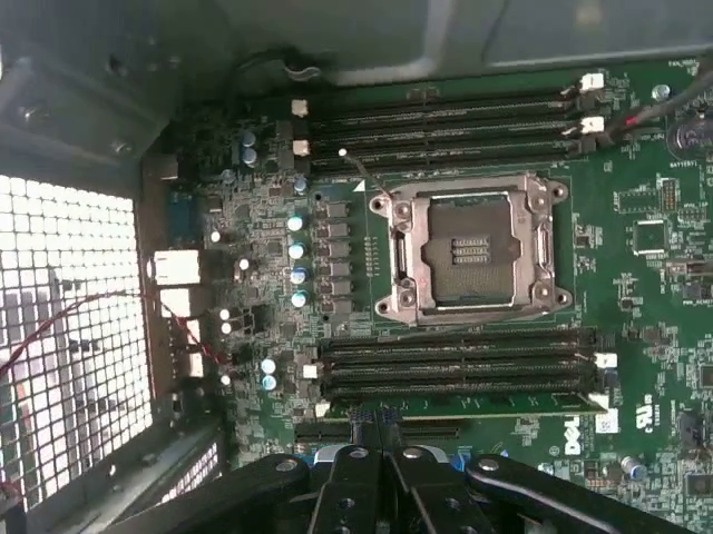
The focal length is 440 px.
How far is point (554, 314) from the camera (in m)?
0.23
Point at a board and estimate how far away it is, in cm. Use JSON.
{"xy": [646, 277], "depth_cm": 22.5}
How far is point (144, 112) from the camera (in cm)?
18.0
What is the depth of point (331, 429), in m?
0.24
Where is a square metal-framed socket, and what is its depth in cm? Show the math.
Position in the image: (475, 251)
Edges: (390, 255), (552, 245)
Span in the image = √((552 - 390)² + (255 - 245)²) = 162 px
Physical span ≈ 8.4 cm
Depth = focal length · physical span / span in the image = 440 · 8.4 / 162 = 22.8 cm
